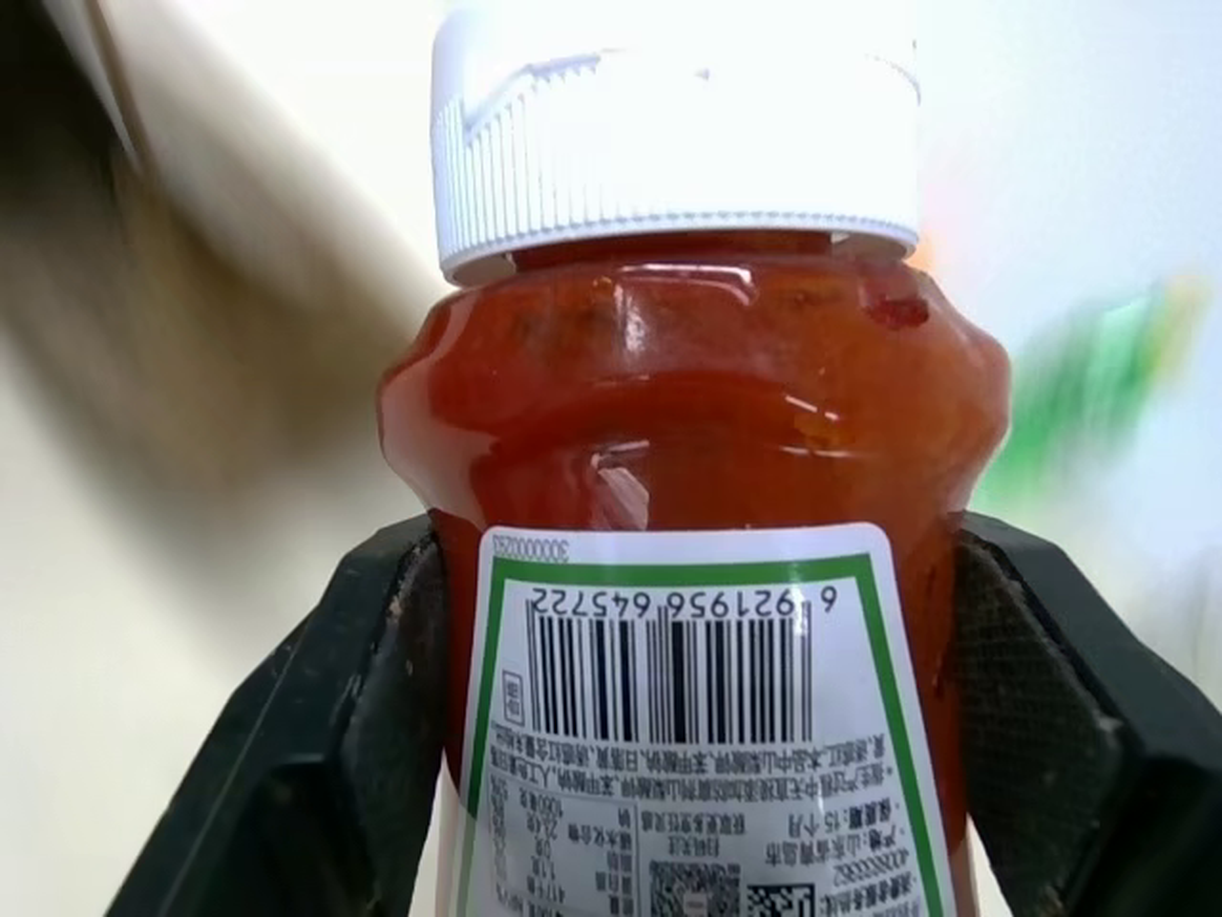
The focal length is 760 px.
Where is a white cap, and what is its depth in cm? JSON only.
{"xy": [669, 125], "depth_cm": 6.1}
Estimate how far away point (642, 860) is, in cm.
6.4
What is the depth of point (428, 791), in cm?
7.8
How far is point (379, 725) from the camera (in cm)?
6.4
